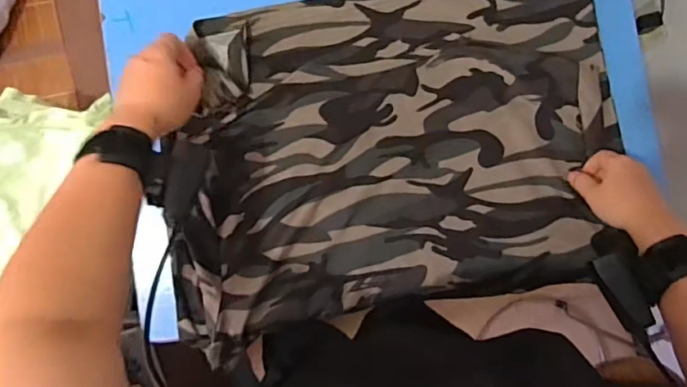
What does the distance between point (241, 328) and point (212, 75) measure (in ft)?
0.86

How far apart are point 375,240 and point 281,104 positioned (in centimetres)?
17.9

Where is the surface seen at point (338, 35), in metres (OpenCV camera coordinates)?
(-0.004, -0.176, 0.590)

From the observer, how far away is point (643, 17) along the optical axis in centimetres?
97.7

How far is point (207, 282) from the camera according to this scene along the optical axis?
0.57 meters

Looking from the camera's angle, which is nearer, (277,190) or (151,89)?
(151,89)

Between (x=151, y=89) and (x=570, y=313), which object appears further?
(x=570, y=313)

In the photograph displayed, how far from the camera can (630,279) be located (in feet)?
1.50

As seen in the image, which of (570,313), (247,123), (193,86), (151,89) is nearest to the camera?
(151,89)

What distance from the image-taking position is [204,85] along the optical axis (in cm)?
56.5

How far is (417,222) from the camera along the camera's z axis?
0.59m

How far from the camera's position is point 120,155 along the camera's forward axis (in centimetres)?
43.6

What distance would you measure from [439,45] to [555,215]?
9.20 inches

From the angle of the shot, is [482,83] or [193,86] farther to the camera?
[482,83]

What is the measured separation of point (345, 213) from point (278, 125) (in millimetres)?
119

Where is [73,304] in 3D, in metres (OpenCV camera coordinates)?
(-0.165, 0.067, 0.356)

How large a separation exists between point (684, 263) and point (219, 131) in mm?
459

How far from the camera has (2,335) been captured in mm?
331

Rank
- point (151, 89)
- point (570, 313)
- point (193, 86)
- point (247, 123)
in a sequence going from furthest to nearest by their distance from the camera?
1. point (570, 313)
2. point (247, 123)
3. point (193, 86)
4. point (151, 89)

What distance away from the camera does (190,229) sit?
56.6 cm

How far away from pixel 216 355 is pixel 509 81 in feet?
1.43

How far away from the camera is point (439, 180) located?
1.939ft

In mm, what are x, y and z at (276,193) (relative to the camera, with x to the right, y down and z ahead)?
(-69, -1, 579)
